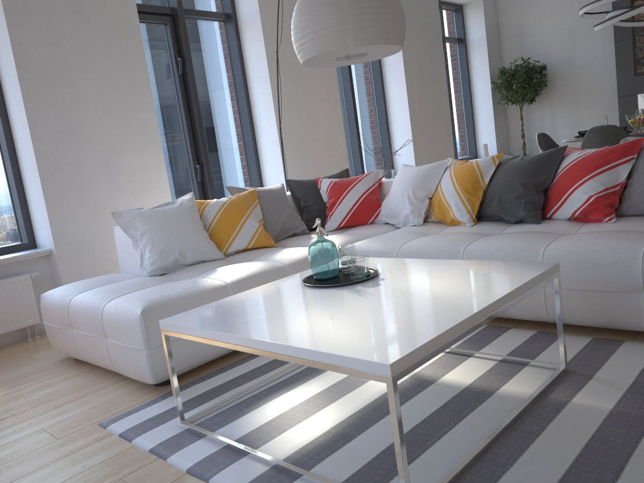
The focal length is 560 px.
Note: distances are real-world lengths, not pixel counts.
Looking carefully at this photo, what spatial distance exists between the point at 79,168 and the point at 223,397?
2490mm

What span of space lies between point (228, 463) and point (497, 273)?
1169 millimetres

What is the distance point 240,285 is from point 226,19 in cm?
365

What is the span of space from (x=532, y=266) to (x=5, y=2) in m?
3.76

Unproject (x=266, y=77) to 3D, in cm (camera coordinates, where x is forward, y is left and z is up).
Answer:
(545, 54, 161)

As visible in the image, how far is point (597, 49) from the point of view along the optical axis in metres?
7.98

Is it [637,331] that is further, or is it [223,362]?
[223,362]

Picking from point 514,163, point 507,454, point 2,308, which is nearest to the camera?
point 507,454

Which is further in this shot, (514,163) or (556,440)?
(514,163)

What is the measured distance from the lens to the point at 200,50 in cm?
540

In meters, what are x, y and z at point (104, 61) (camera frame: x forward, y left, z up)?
(4.24, 1.65, 1.37)

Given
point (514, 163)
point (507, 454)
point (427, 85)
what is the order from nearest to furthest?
point (507, 454) → point (514, 163) → point (427, 85)

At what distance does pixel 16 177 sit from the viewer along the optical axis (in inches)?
162

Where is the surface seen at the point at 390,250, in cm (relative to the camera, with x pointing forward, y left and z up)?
(318, -39, -5)

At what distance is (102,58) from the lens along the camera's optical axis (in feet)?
13.9

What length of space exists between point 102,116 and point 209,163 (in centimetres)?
126

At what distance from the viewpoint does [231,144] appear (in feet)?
18.6

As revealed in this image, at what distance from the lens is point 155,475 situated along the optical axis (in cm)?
187

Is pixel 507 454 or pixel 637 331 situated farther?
pixel 637 331

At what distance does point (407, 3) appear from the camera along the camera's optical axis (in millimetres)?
7073

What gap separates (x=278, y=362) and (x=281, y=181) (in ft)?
10.2

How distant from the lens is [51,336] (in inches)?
129

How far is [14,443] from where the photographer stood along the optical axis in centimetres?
228
